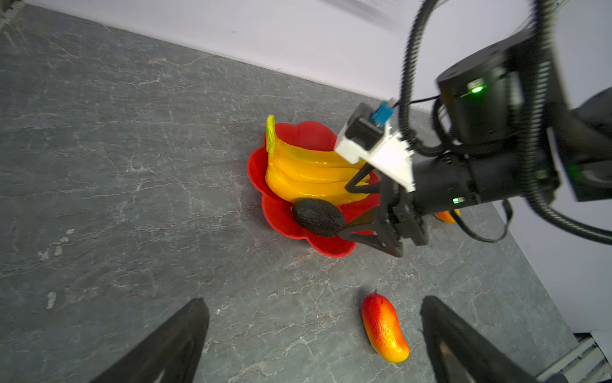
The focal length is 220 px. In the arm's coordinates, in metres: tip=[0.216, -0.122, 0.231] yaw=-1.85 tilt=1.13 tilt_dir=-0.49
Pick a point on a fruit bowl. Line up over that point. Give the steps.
Fruit bowl: at (311, 136)
Going straight down, the gripper lands at: (235, 339)
Error right in the picture ≈ 0.087 m
Error up in the picture ≈ 0.321 m
Picture right, in the arm's axes = (cos(yaw), sin(yaw)) = (cos(-1.85), sin(-1.85)) = (-0.276, -0.961)
Picture up, in the arm's axes = (-sin(yaw), cos(yaw)) = (0.961, -0.276)
Move = error right × picture right + error up × picture up = 0.087 × (-0.276, -0.961) + 0.321 × (0.961, -0.276) = (0.284, -0.172) m
Target = tip + move = (0.216, -0.122) + (0.284, -0.172) = (0.500, -0.294) m
Length of the move = √(0.284² + (-0.172)²) = 0.332 m
Lined up already (within 0.02 m)? 0.332 ≥ 0.02, so no
